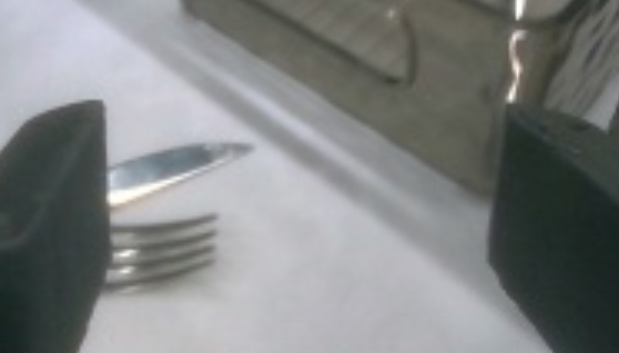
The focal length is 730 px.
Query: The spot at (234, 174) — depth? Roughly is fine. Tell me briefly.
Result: The distance between the lens and the spot at (234, 174) is 240 mm.
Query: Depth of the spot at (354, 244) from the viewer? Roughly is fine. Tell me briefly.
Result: Looking through the camera, the spot at (354, 244) is about 224 mm away.
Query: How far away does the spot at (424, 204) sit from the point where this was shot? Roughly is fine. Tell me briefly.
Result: Seen from the camera, the spot at (424, 204) lies at a depth of 231 mm.
